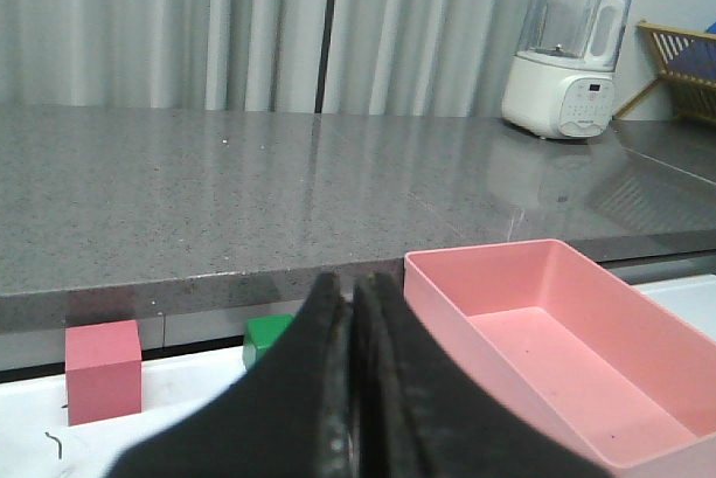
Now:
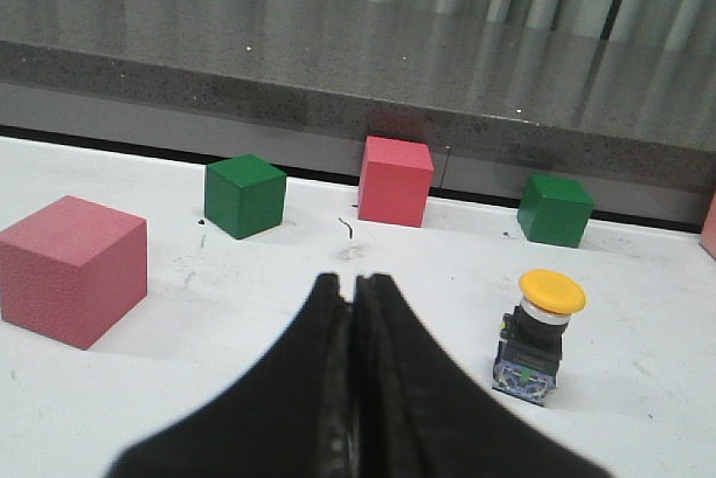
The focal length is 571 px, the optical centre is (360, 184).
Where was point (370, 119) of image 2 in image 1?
[67, 309]
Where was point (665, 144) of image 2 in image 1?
[357, 262]
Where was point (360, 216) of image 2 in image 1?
[70, 421]
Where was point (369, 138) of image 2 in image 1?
[68, 332]
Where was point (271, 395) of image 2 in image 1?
on the gripper
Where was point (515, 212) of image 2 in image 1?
[241, 352]
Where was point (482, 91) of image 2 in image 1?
[192, 236]
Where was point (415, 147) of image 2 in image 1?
[121, 331]
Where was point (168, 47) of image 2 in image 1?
out of view
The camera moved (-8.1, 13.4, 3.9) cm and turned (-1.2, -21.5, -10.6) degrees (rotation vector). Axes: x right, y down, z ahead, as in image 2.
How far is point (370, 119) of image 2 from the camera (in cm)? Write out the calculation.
In image 1: (67, 309)
Lens distortion: small
Corrected for the turn = (67, 309) rotated by (1.2, 21.5, 10.6) degrees = (289, 252)
Parallax in y = 252 - 119 = 133 px
Pixels from centre = 252 - 184 = 68 px
Depth = (focal length · move down - pixels from centre · move ahead) / parallax = (571 · 13.4 - 68 · 3.9) / 133 = (7651.4 - 265.2) / 133 = 7386.2 / 133 = 55.5 cm
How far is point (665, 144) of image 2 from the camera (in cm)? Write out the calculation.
In image 1: (357, 262)
Lens distortion: small
Corrected for the turn = (357, 262) rotated by (1.2, 21.5, 10.6) degrees = (565, 273)
Parallax in y = 273 - 144 = 129 px
Pixels from centre = 273 - 184 = 89 px
Depth = (focal length · move down - pixels from centre · move ahead) / parallax = (571 · 13.4 - 89 · 3.9) / 129 = (7651.4 - 347.1) / 129 = 7304.3 / 129 = 56.6 cm
